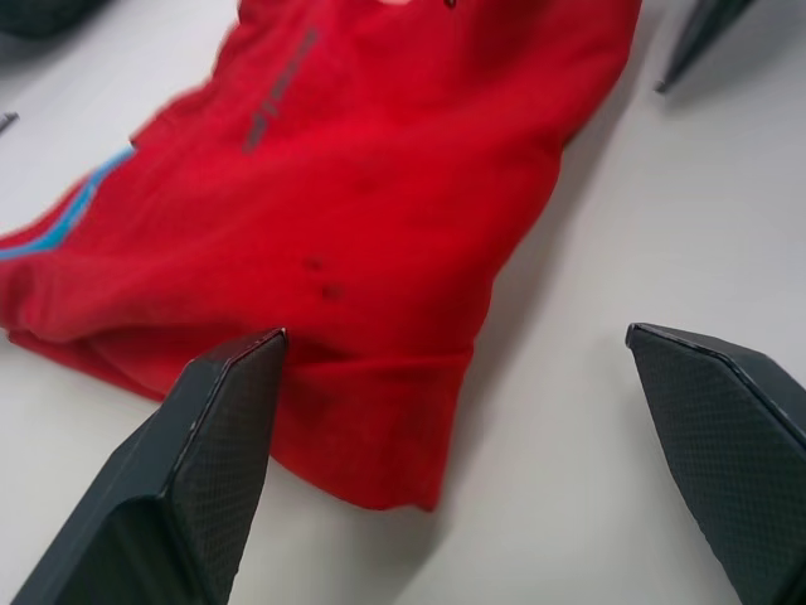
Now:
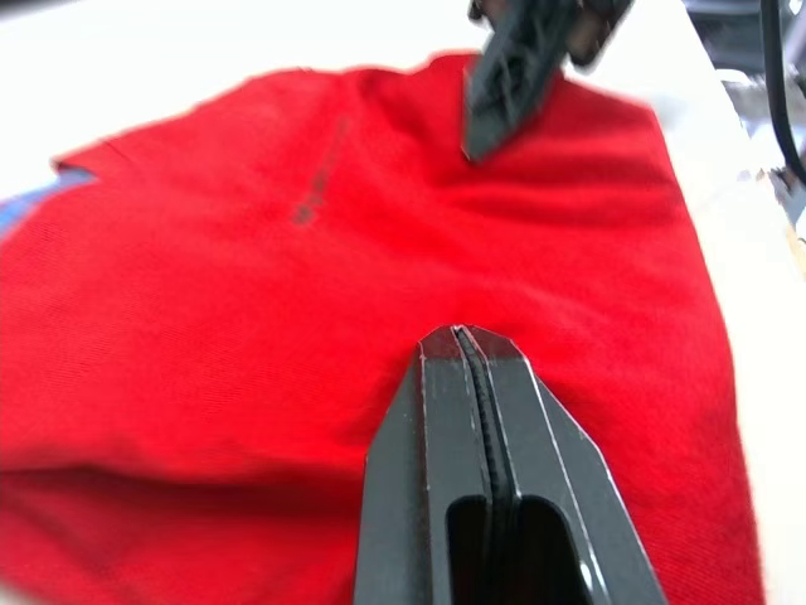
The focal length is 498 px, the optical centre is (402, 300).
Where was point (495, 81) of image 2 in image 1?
out of view
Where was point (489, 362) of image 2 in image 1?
moved
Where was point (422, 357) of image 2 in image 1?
moved
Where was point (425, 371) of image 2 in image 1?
moved
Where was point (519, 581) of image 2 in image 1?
on the gripper
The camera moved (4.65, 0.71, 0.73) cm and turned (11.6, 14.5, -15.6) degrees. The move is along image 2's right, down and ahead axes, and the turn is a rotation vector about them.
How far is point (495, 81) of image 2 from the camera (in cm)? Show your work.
In image 1: out of view, so can't triangulate
Depth ≈ 16.4 cm
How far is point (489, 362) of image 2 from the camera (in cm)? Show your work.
In image 1: it moved, so can't triangulate
Depth ≈ 7.5 cm
